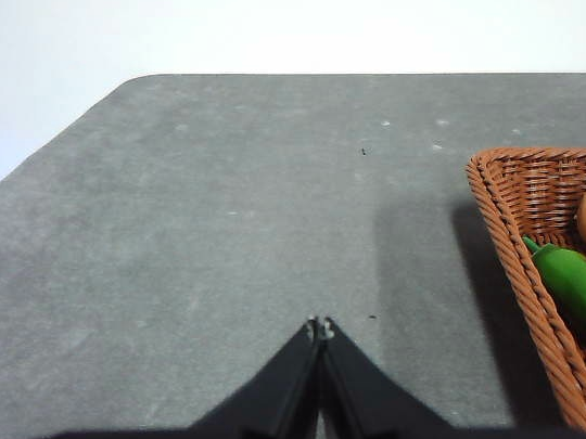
Relative to the camera, the spot at pixel (472, 67) sits at a depth of 716mm.
As the crow flies, the spot at pixel (565, 113) to the spot at pixel (224, 50) is 462mm.
Between the spot at pixel (224, 50) and the spot at pixel (45, 384), the one more in the foreground is the spot at pixel (45, 384).
The depth of the spot at pixel (565, 113) is 574mm.
As the crow flies, the spot at pixel (63, 191) to the spot at pixel (45, 384) is 227mm.
The camera is separated from the spot at pixel (331, 396) by 101mm.
Between the spot at pixel (506, 214) and the spot at pixel (63, 191), the greater distance from the camera belongs to the spot at pixel (63, 191).
